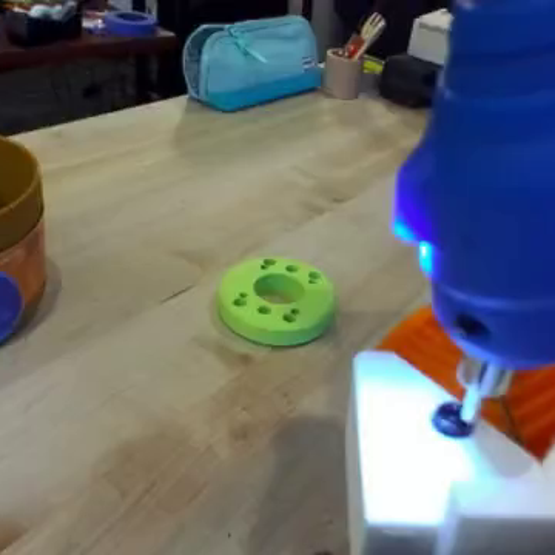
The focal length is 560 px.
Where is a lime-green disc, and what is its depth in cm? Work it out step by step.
Position in the image: (276, 298)
Edge pixels: (218, 301), (335, 301)
Size in the image = 335 - 218 = 117 px
Physical size ≈ 8.7 cm
Distance from the camera = focal length · physical size / size in the image = 560 · 8.7 / 117 = 41.6 cm
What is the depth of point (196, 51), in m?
0.730
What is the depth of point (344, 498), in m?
0.320
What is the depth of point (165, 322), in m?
0.413
